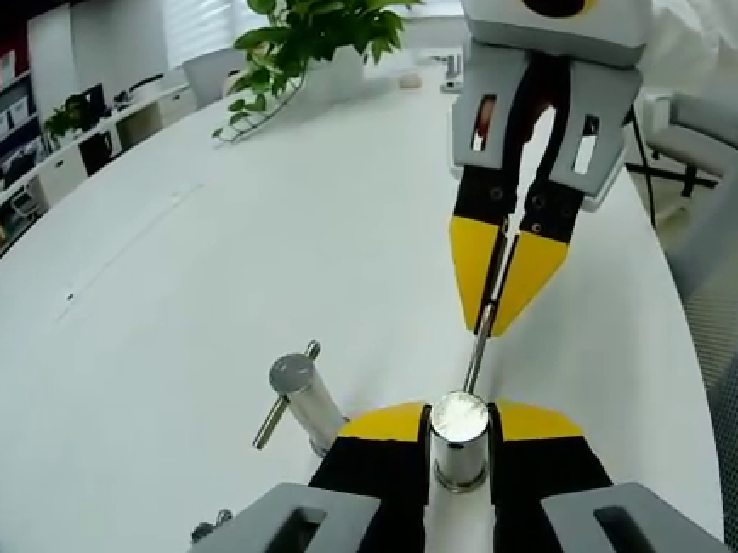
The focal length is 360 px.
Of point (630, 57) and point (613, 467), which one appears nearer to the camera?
point (630, 57)

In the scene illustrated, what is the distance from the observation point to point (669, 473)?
0.372ft

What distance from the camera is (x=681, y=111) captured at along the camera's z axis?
1.229 m

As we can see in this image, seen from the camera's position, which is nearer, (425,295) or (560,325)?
(560,325)

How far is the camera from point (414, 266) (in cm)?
27.4

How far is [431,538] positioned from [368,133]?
52.5 cm

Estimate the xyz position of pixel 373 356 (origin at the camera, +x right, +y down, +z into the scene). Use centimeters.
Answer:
(0.2, 4.8, 21.6)

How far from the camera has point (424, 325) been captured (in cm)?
22.7

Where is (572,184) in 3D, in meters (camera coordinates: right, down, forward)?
(0.077, -0.035, 0.119)

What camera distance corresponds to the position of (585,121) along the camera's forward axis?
0.116 m

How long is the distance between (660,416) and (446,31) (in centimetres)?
238.5

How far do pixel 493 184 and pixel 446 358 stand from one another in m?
0.112

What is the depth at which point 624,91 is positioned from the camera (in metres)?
0.105

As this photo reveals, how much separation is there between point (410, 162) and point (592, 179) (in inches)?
12.89

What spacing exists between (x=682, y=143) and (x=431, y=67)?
1.189 meters

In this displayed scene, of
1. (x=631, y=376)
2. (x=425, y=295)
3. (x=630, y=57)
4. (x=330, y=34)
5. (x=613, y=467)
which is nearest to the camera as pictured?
(x=630, y=57)

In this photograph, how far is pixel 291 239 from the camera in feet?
1.082

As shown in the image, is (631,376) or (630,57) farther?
(631,376)

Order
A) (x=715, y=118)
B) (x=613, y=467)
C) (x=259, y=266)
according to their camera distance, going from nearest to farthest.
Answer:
(x=613, y=467) → (x=259, y=266) → (x=715, y=118)

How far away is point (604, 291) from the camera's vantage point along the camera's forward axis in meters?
0.216

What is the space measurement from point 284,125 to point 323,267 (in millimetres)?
478

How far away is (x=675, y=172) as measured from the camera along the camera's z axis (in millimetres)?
1582

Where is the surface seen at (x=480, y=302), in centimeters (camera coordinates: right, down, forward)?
(4.5, 1.1, 14.1)
